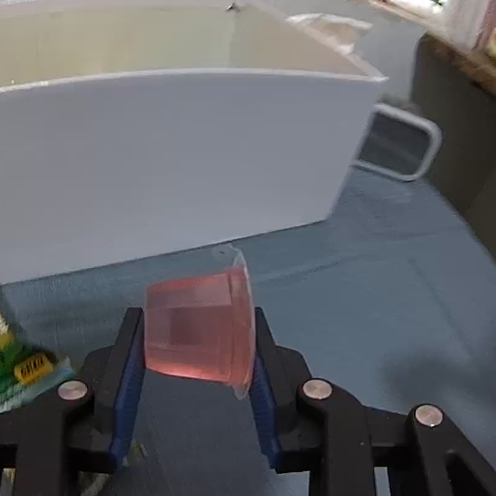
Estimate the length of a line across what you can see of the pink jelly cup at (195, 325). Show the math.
Physical size ≈ 3.2 cm
Edges: (144, 325), (255, 325)
Size in the image = 255 - 144 = 111 px
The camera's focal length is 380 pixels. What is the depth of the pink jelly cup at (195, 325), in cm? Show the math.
Depth = focal length * physical size / size in the image = 380 * 3.2 / 111 = 11.0 cm
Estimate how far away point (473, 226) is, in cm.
111.6
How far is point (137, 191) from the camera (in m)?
0.190
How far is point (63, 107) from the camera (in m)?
0.142
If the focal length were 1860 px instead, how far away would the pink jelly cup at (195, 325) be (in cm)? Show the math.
Depth = focal length * physical size / size in the image = 1860 * 3.2 / 111 = 53.6 cm
